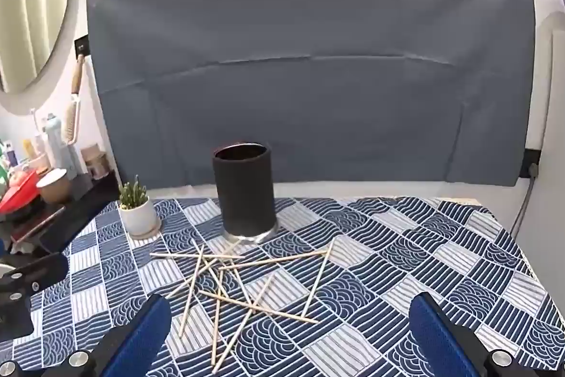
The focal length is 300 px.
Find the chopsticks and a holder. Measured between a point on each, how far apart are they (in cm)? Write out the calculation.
Chopsticks: pixel (248, 306), depth ~ 40.2 cm
Holder: pixel (245, 194), depth ~ 50.5 cm
Difference in the image plane ~ 16.5 cm
Depth difference = 50.5 - 40.2 = 10.3 cm
Straight-line distance = sqrt(difference in the image plane**2 + depth difference**2) = sqrt(16.5**2 + 10.3**2) = 19.5 cm
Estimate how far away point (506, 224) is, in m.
0.734
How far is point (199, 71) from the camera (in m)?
0.608
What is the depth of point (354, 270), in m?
0.463
